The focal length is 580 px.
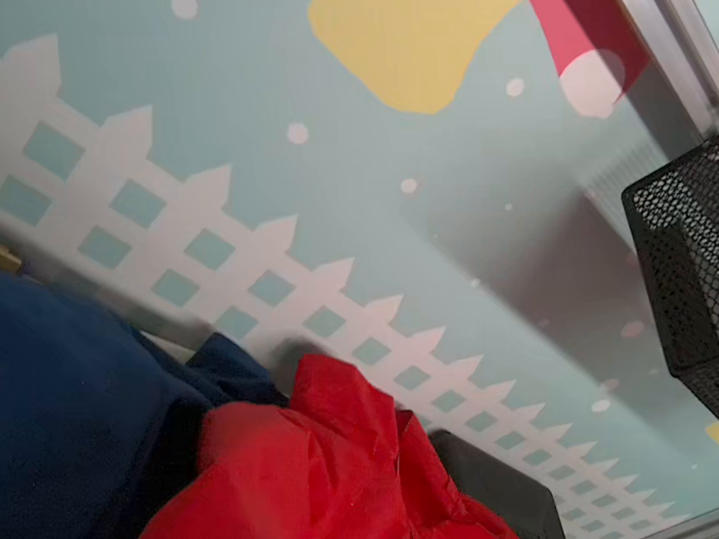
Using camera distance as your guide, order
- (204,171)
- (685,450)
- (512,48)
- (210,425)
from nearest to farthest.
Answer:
(210,425)
(512,48)
(204,171)
(685,450)

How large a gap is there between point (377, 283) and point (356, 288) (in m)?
0.02

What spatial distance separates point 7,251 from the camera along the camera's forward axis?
43.8 centimetres

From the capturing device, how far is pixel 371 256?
0.48 m

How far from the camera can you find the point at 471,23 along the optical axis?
0.37 meters

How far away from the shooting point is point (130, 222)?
1.424ft

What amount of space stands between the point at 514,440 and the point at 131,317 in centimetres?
45.1

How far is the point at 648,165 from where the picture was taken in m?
0.45

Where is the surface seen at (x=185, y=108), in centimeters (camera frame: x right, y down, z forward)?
(-11.0, -9.3, 38.4)

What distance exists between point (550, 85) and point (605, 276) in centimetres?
19.3

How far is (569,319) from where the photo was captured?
549 millimetres

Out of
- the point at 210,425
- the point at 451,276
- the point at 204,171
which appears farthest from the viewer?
the point at 451,276

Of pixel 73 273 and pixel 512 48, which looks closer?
pixel 512 48

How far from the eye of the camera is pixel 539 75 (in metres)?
0.39

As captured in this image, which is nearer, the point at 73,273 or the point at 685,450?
the point at 73,273

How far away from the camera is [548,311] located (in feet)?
1.77

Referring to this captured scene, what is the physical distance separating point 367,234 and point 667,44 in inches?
9.01

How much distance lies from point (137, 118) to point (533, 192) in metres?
0.29

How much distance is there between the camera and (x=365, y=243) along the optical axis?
0.47m

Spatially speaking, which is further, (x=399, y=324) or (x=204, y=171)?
(x=399, y=324)

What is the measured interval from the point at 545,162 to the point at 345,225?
0.15 metres

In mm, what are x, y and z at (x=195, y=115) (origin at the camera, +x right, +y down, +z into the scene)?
(-104, -90, 387)

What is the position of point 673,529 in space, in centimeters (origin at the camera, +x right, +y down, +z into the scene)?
(50.1, 39.0, 86.5)
